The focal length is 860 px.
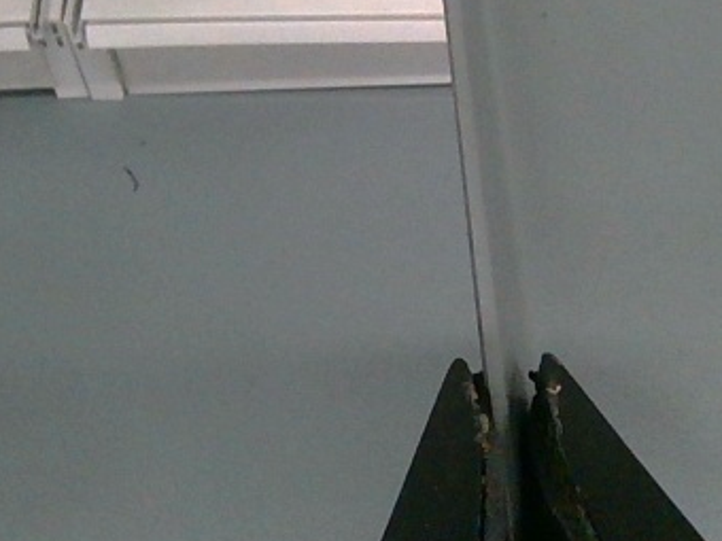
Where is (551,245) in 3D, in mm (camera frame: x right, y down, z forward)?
(26, -4, 115)

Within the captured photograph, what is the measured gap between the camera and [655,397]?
0.104 metres

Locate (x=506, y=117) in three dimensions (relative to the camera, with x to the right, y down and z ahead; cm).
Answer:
(2.1, -2.3, 12.5)

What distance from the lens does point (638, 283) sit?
11.2 cm

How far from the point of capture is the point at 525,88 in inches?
5.03

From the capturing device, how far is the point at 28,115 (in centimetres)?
111.2

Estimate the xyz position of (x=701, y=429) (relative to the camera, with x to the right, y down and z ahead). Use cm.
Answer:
(4.1, 1.9, 10.3)

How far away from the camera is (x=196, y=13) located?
96.7cm

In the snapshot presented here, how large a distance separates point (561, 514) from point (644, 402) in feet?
0.095

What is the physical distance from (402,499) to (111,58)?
1056 mm

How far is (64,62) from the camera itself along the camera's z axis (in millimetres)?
1053

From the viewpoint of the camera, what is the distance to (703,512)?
9.9 centimetres

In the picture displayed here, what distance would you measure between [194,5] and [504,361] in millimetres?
951

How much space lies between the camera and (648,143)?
122 millimetres

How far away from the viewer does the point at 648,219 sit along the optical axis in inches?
4.57
